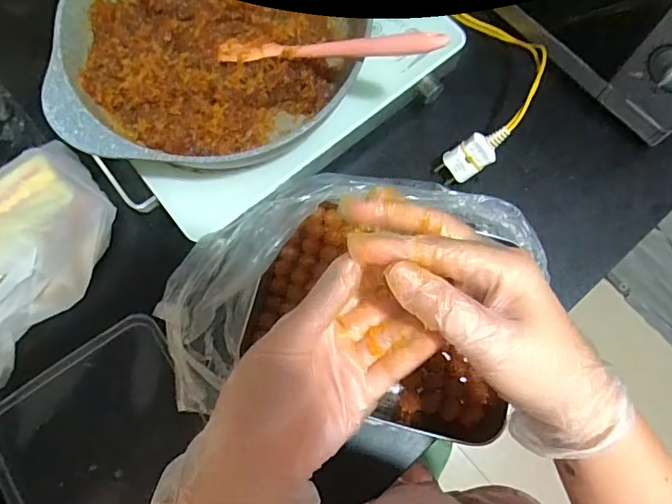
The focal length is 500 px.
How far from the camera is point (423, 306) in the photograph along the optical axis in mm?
238

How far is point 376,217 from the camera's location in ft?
0.911

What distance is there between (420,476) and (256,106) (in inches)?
38.27

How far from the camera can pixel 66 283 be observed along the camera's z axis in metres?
0.497

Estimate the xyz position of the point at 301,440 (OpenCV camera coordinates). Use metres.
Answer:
(-0.017, 0.094, 0.248)

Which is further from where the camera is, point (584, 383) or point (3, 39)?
point (3, 39)

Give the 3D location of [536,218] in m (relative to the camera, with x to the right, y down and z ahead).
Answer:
(0.219, -0.037, 0.542)

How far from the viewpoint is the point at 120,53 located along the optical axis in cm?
46.5

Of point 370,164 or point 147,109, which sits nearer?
point 147,109

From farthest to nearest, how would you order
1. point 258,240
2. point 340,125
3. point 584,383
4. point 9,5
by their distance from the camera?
point 9,5
point 340,125
point 258,240
point 584,383

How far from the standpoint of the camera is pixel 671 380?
4.096ft

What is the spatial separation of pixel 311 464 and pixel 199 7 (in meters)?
0.438

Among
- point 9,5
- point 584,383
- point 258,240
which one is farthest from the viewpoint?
point 9,5

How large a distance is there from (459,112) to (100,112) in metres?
0.372

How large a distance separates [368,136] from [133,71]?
248 millimetres

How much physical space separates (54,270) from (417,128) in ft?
1.342

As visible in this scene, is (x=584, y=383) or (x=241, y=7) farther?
(x=241, y=7)

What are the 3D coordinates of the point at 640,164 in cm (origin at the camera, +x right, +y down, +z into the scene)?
(33.3, -9.6, 54.0)

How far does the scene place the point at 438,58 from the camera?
518 millimetres

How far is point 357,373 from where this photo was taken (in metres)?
0.277

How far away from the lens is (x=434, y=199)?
17.93 inches

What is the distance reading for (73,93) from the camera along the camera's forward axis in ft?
1.404

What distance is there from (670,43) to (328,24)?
0.318 meters
